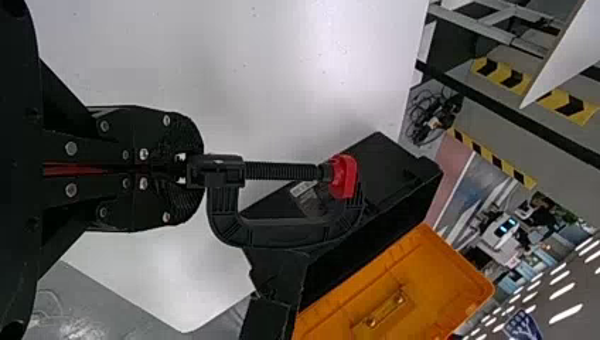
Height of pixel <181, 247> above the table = 0 in.
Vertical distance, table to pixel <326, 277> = 5 in.
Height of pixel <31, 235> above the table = 9 in.
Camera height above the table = 12 in.
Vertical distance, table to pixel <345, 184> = 8 in.
